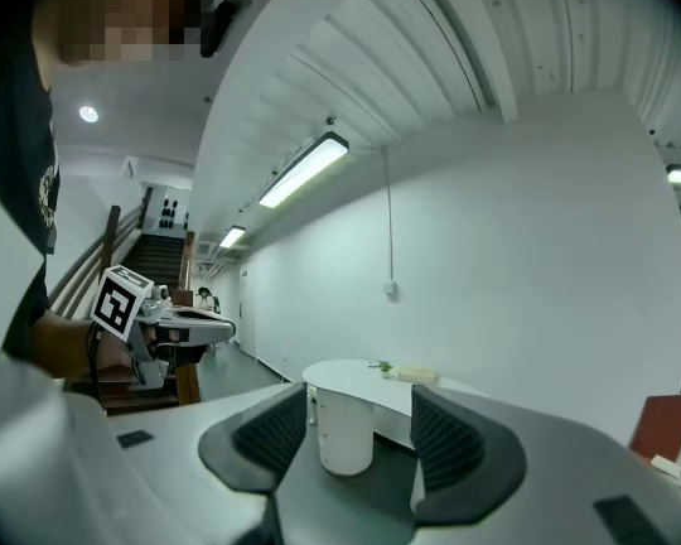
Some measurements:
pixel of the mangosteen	No mangosteen in view
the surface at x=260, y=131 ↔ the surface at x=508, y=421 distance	198 cm
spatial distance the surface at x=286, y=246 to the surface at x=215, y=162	146 cm
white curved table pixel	x=339, y=375
